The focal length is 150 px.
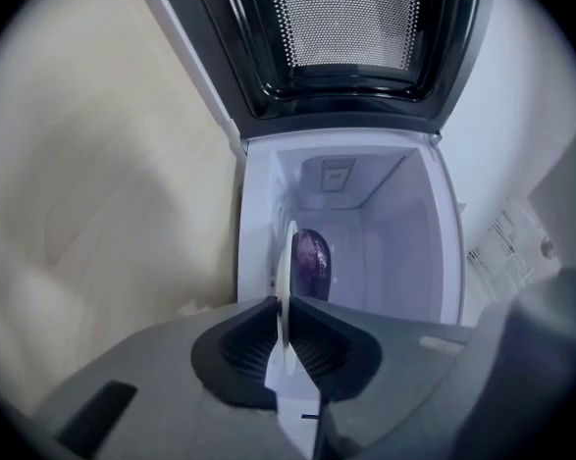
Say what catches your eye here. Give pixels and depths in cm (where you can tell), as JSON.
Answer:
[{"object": "white plate", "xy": [284, 273]}, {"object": "dark purple eggplant", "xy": [311, 263], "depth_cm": 13.2}]

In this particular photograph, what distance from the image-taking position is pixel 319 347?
7.3 centimetres

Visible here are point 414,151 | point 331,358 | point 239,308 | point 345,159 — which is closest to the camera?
point 331,358

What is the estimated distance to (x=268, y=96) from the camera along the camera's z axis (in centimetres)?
10.6

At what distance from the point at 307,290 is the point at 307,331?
5.1 cm

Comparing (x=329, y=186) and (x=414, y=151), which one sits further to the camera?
(x=329, y=186)

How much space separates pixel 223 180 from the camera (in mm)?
149

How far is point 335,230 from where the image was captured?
38.5 cm

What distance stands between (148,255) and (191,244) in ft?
0.125

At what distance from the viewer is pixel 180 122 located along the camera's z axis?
8.5 centimetres

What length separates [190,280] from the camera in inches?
4.15

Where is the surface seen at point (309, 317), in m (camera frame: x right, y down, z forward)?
(0.013, 0.052, 0.080)

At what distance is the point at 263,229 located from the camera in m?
0.143

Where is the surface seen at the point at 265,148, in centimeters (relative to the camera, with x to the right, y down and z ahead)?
(-2.6, -9.6, 15.9)

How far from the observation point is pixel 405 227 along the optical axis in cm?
18.0

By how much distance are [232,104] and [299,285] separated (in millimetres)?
185

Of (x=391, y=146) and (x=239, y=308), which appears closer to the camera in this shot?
(x=239, y=308)
